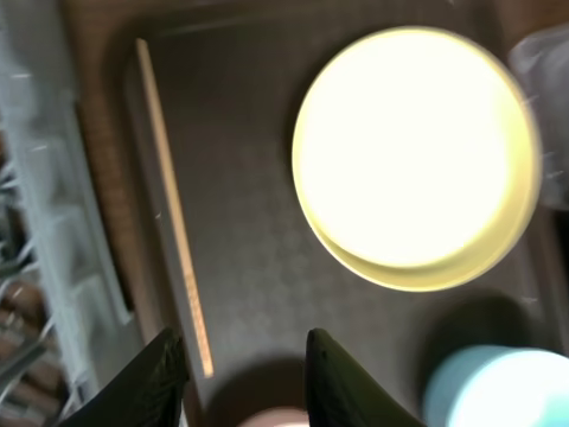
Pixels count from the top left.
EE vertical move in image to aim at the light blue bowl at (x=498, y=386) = Down.
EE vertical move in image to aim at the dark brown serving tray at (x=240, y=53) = Up.
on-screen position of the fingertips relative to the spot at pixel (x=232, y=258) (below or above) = Below.
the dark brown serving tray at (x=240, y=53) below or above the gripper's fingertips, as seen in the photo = Above.
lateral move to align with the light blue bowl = Right: 19.9 centimetres.
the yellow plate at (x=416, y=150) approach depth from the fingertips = 21.0 centimetres.
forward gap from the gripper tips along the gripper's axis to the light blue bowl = 13.4 centimetres.
